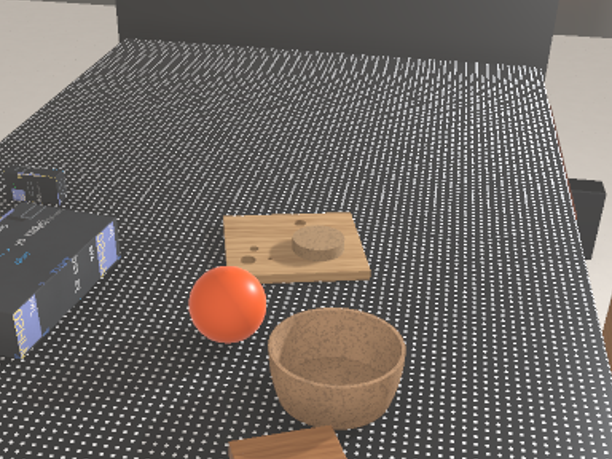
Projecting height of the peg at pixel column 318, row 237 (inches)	0.5 inches
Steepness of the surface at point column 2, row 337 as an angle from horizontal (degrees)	90°
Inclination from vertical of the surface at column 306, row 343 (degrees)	11°
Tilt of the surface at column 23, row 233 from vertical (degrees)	90°
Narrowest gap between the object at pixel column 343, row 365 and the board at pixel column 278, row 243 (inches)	4.8 inches
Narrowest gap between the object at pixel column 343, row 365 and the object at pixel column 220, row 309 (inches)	1.3 inches
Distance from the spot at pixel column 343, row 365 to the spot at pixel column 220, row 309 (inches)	4.4 inches
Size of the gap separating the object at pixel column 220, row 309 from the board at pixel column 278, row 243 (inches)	2.2 inches
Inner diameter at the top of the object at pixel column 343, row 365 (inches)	4.0 inches
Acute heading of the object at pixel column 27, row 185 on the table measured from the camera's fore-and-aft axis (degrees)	80°
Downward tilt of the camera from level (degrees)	28°
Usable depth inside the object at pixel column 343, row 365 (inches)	1.7 inches
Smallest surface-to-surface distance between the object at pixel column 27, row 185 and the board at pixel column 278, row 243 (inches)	7.5 inches
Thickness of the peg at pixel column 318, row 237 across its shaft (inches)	2.1 inches
